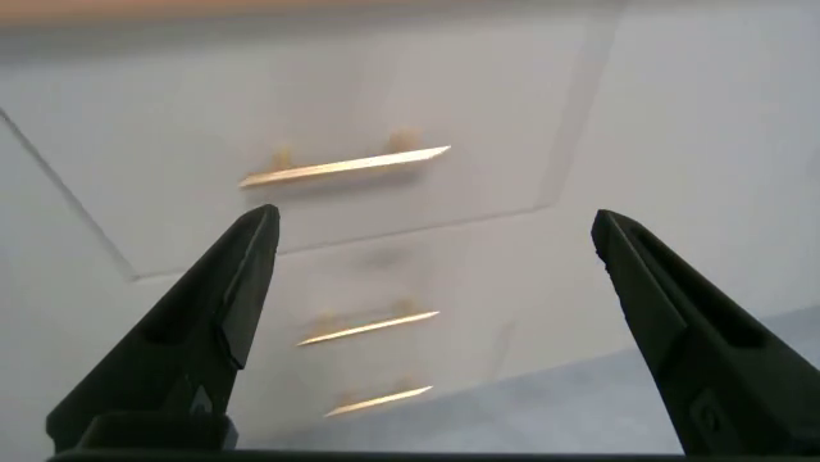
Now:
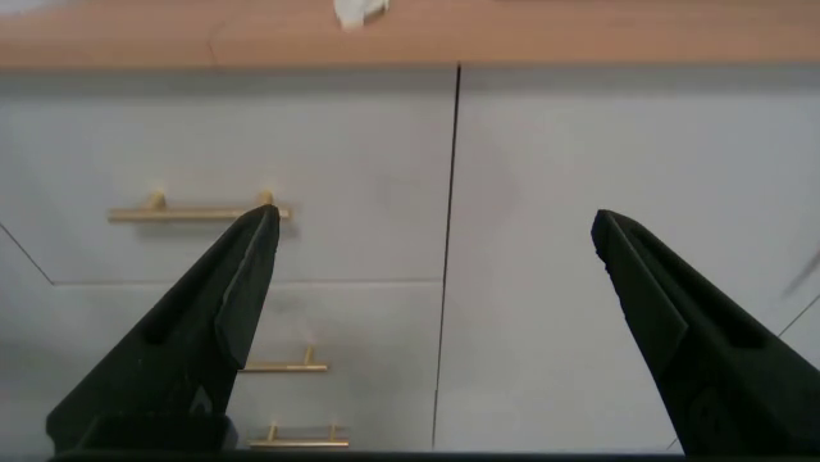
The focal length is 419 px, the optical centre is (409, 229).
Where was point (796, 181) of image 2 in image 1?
out of view
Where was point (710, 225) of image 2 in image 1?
[771, 150]
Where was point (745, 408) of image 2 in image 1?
on the gripper
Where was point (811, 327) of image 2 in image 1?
[810, 229]
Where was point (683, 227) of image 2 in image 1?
[751, 155]
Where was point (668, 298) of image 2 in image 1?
on the gripper
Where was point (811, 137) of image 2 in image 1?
out of view
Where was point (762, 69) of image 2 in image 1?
out of view
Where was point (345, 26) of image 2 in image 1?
out of view
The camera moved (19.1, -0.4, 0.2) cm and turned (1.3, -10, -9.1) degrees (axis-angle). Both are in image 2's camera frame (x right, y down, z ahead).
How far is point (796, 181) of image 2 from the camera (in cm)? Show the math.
Same point in image 1: out of view, so can't triangulate
Estimated depth ≈ 31.8 cm
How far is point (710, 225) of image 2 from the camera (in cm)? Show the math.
Same point in image 1: (771, 150)
Lens distortion: small
Corrected for the turn = (771, 150) rotated by (-1.3, 10, 9.1) degrees = (931, 221)
Disparity in x = 931 - 710 = 221 px
Pixels from centre = 931 - 409 = 522 px
Depth = (focal length * move right - pixels from centre * move ahead) / disparity = (419 * 19.1 - 522 * 0.2) / 221 = (8002.9 - 104.4) / 221 = 7898.5 / 221 = 35.7 cm
